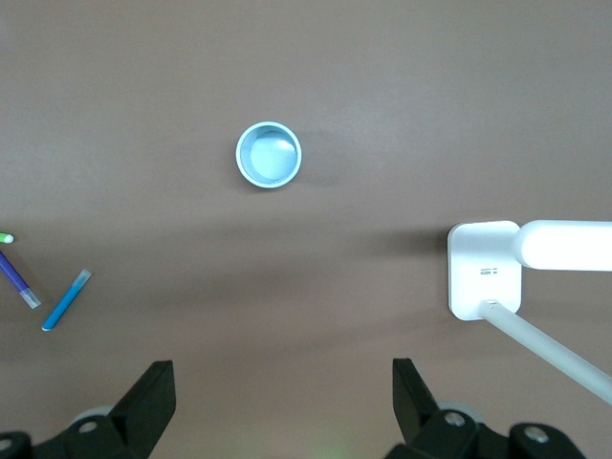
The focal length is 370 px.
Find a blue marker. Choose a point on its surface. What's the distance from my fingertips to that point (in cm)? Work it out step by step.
Where the fingertips would meet: pixel (283, 365), depth ≈ 16.4 cm
Blue marker: pixel (86, 274), depth ≈ 63.2 cm
Forward = object depth − fingertip depth = 63.2 − 16.4 = 46.8 cm
Right of the fingertips ≈ -37.1 cm
Down from the fingertips ≈ 1.6 cm
Total distance = √(forward² + right² + down²) = √(46.8² + (-37.1)² + 1.6²) = 59.7 cm
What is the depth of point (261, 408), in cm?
67.6
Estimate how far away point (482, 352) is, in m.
0.656
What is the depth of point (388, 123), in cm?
59.4
